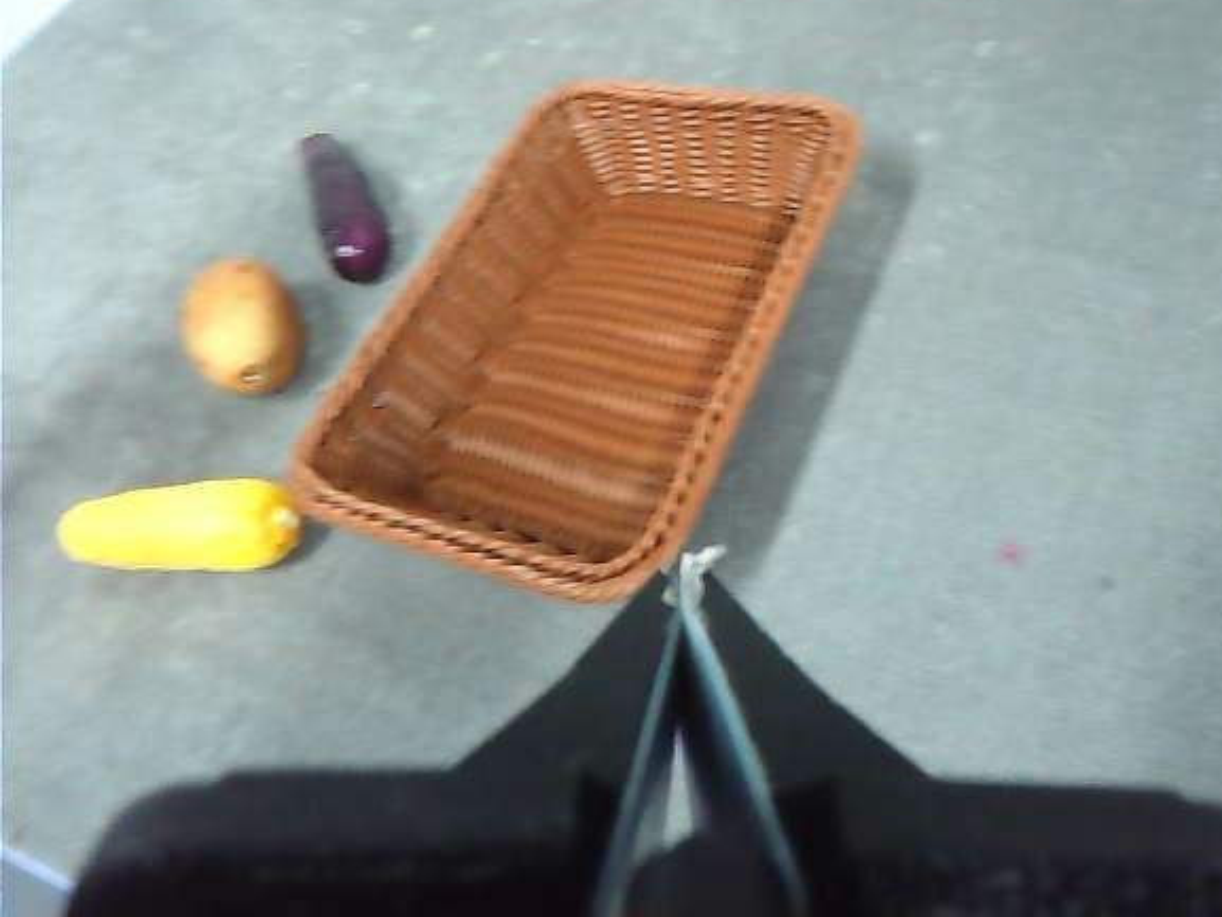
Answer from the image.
true width of the corn cob at column 183, row 528 (millimeters):
40
camera range to the corn cob at column 183, row 528 (millimeters):
441
